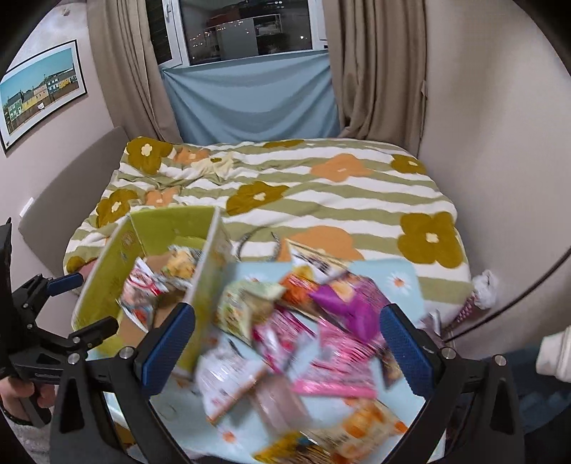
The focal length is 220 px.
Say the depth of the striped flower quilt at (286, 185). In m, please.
0.933 m
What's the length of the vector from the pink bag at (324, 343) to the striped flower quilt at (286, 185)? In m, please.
0.763 m
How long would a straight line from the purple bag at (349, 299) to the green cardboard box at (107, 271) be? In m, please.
0.475 m
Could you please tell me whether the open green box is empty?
No, there are some packages inside it.
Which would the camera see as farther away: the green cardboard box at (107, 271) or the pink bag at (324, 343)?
The green cardboard box
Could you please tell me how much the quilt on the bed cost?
Sorry, I can't tell its price.
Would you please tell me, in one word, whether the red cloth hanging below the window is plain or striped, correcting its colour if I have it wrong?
Blue
